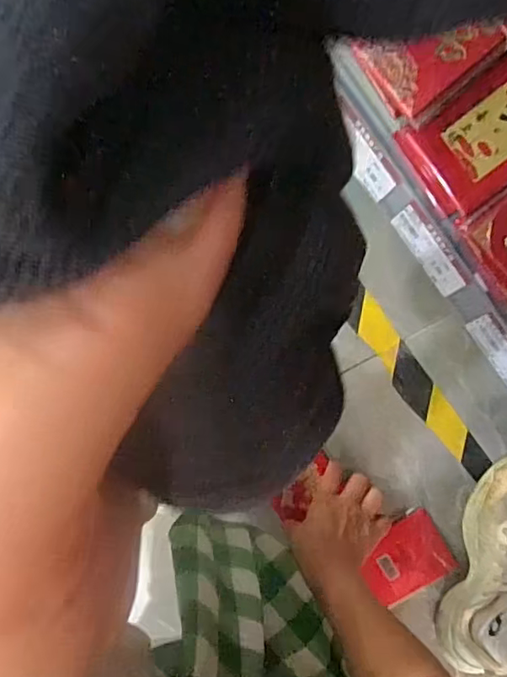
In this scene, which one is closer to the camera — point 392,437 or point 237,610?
point 237,610

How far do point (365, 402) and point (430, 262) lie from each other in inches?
7.65

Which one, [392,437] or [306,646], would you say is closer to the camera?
[306,646]

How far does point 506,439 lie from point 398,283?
0.227 metres

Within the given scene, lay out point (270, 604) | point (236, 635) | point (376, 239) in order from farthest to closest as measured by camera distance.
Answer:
1. point (376, 239)
2. point (270, 604)
3. point (236, 635)

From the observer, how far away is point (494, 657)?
54.2cm

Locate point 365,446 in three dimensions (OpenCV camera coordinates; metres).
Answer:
(0.138, 0.136, 0.665)

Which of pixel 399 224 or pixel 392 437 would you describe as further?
pixel 392 437

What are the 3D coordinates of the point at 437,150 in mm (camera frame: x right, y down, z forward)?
(160, -158, 511)

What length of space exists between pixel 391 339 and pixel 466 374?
9.7 centimetres

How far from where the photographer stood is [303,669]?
1.630 feet

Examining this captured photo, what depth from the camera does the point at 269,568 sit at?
22.94 inches

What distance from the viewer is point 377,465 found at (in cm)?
66.0

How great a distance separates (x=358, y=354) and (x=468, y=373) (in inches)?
5.09

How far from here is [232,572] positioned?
0.494 m

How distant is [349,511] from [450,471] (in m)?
0.156

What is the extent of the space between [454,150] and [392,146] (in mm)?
53

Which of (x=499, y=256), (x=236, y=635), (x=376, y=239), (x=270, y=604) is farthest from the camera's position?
(x=376, y=239)

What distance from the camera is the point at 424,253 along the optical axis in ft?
1.798

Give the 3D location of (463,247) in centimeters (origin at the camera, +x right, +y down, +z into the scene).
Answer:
(19.1, -7.8, 51.9)

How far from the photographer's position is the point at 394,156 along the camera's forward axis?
0.532 meters

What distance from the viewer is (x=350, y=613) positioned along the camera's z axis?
1.458 ft

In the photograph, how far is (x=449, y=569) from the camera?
63.8 cm
